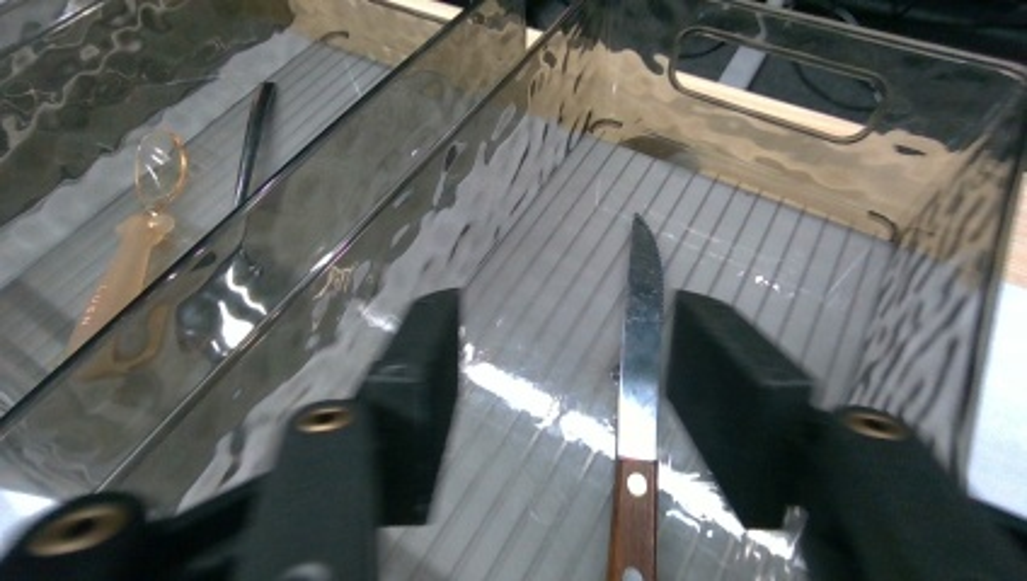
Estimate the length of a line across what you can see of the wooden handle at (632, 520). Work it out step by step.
Real size: about 1.3 cm
Opposite edges: (614, 520), (656, 521)
Size in the image = sqrt((656 - 614)^2 + (521 - 520)^2) = 42 px
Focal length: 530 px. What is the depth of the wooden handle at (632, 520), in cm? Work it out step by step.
Depth = focal length * real size / size in the image = 530 * 1.3 / 42 = 16.4 cm
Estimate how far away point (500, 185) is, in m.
0.21
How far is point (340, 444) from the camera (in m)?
0.07
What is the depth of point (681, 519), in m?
0.17
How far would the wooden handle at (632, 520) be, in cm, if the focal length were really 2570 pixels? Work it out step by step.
Depth = focal length * real size / size in the image = 2570 * 1.3 / 42 = 79.5 cm
